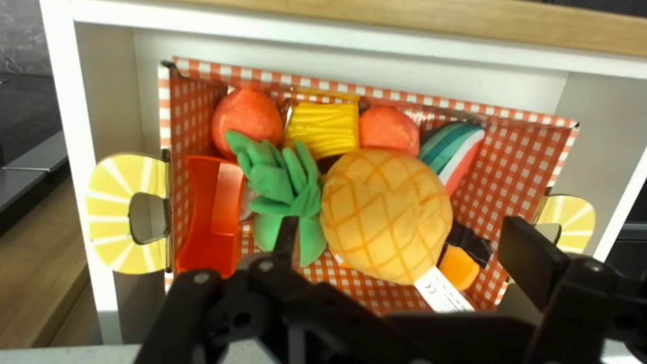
the spot at pixel (x=587, y=152) camera depth = 32.0 cm.
pineapple plush toy position in the image = (x=384, y=197)
